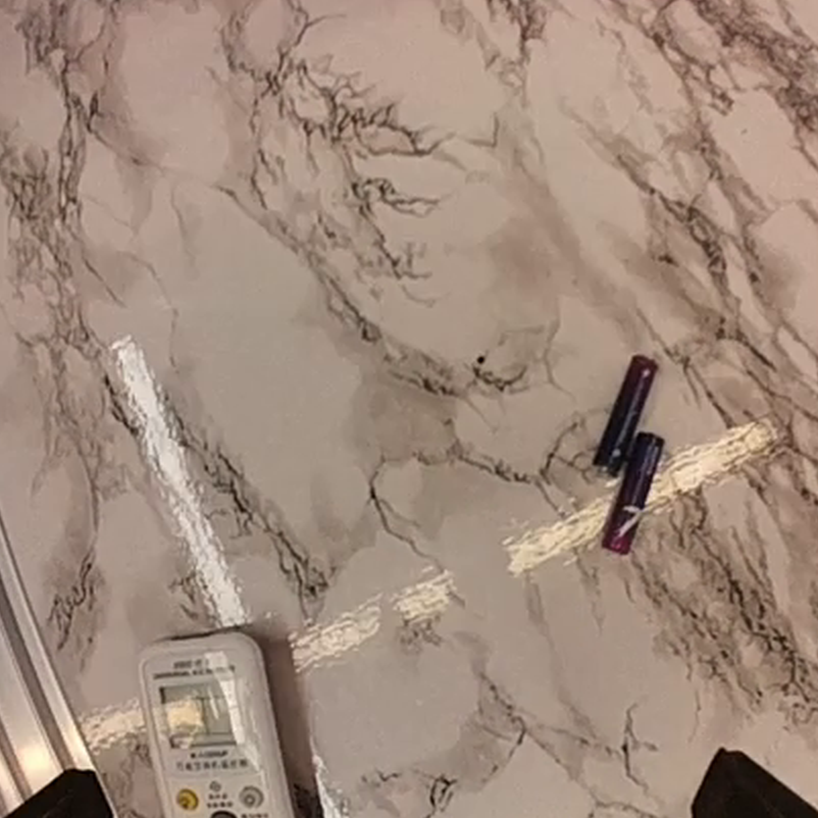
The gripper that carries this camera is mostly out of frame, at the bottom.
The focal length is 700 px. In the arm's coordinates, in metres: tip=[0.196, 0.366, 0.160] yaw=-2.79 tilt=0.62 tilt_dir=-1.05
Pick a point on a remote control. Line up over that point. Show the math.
Remote control: at (225, 788)
Spot straight below the gripper: (450, 665)
Offset right in the image: about -0.078 m
Offset up in the image: about -0.044 m
Image right, in the arm's axes = (cos(yaw), sin(yaw)) = (cos(-2.79), sin(-2.79)) = (-0.939, -0.344)
Image up, in the arm's axes = (-sin(yaw), cos(yaw)) = (0.344, -0.939)
Move = offset right * image right + offset up * image up = -0.078 * (-0.939, -0.344) + (-0.044) * (0.344, -0.939) = (0.058, 0.068) m
Goal = tip + move = (0.196, 0.366) + (0.058, 0.068) = (0.254, 0.434) m
Length of the move = sqrt(0.058^2 + 0.068^2) = 0.089 m
Lined up before the move (within 0.02 m)? 0.089 >= 0.02, so no
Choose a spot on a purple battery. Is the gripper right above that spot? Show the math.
Purple battery: at (645, 453)
Spot straight below the gripper: (450, 665)
Offset right in the image: about 0.070 m
Offset up in the image: about 0.072 m
Image right, in the arm's axes = (cos(yaw), sin(yaw)) = (cos(-2.79), sin(-2.79)) = (-0.939, -0.344)
Image up, in the arm's axes = (-sin(yaw), cos(yaw)) = (0.344, -0.939)
Move = offset right * image right + offset up * image up = 0.070 * (-0.939, -0.344) + 0.072 * (0.344, -0.939) = (-0.041, -0.092) m
Goal = tip + move = (0.196, 0.366) + (-0.041, -0.092) = (0.155, 0.274) m
Length of the move = sqrt((-0.041)^2 + (-0.092)^2) = 0.101 m
Lined up (within 0.02 m)? 0.101 >= 0.02, so no
